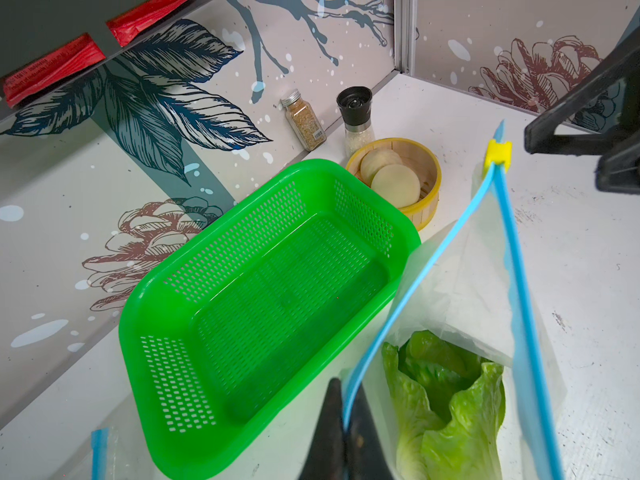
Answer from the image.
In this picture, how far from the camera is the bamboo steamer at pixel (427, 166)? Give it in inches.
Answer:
Approx. 17.6 in
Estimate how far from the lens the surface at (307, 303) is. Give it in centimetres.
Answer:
Approx. 43.0 cm
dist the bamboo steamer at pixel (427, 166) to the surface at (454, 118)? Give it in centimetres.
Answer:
Approx. 20.4 cm
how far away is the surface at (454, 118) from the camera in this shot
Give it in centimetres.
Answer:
Approx. 56.2 cm
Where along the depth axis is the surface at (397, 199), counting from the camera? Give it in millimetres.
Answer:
Approx. 407 mm
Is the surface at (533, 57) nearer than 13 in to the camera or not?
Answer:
No
